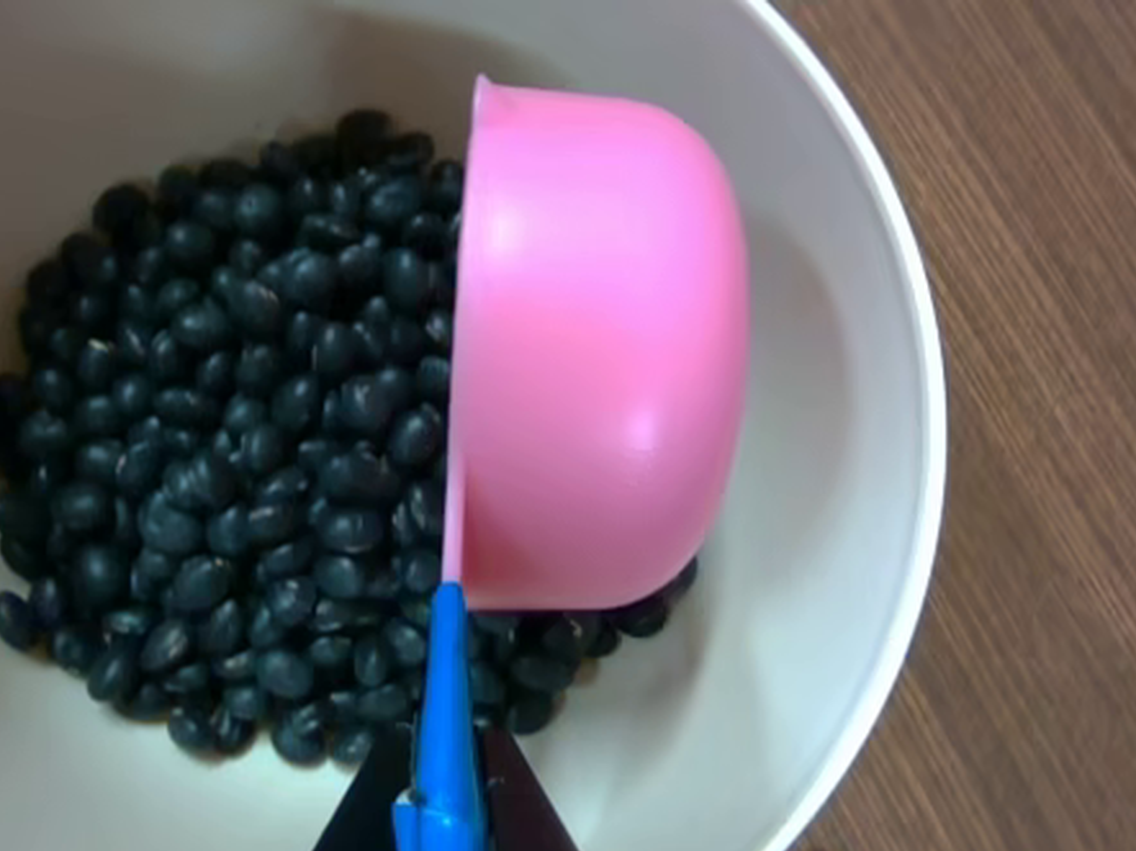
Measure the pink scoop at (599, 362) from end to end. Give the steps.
Real span ~ 7.1 cm
Endpoints: (586, 609), (613, 98)
Apparent span = sqrt((613 - 586)**2 + (609 - 98)**2) = 512 px
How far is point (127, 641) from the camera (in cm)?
14.9
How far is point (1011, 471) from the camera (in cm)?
22.3
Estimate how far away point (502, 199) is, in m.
0.103
